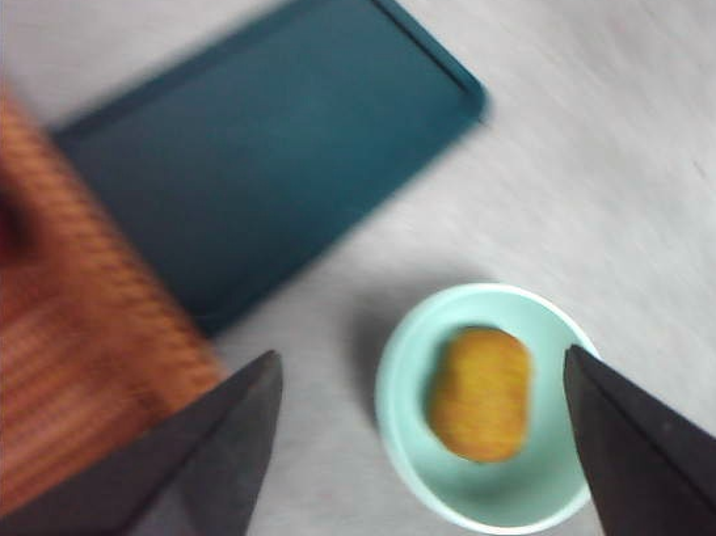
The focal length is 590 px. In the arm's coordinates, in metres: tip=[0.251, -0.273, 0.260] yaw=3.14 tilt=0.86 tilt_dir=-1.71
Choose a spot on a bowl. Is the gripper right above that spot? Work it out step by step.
Bowl: at (527, 493)
Going straight down, the gripper lands at: (363, 475)
Gap right in the image: about 0.085 m
Gap up in the image: about -0.010 m
Image right, in the arm's axes = (cos(yaw), sin(yaw)) = (cos(3.14), sin(3.14)) = (-1.000, 0.002)
Image up, in the arm's axes = (-sin(yaw), cos(yaw)) = (-0.002, -1.000)
Move = gap right * image right + gap up * image up = 0.085 * (-1.000, 0.002) + (-0.010) * (-0.002, -1.000) = (-0.085, 0.010) m
Target = tip + move = (0.251, -0.273) + (-0.085, 0.010) = (0.166, -0.263) m
Length of the move = sqrt((-0.085)^2 + 0.010^2) = 0.086 m
Lined up (within 0.02 m)? 0.086 >= 0.02, so no
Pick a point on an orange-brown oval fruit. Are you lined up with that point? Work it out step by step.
Orange-brown oval fruit: at (477, 405)
Going straight down, the gripper lands at: (363, 475)
Gap right in the image: about 0.055 m
Gap up in the image: about 0.030 m
Image right, in the arm's axes = (cos(yaw), sin(yaw)) = (cos(3.14), sin(3.14)) = (-1.000, 0.002)
Image up, in the arm's axes = (-sin(yaw), cos(yaw)) = (-0.002, -1.000)
Move = gap right * image right + gap up * image up = 0.055 * (-1.000, 0.002) + 0.030 * (-0.002, -1.000) = (-0.055, -0.030) m
Target = tip + move = (0.251, -0.273) + (-0.055, -0.030) = (0.196, -0.303) m
Length of the move = sqrt((-0.055)^2 + (-0.030)^2) = 0.063 m
Lined up (within 0.02 m)? 0.063 >= 0.02, so no
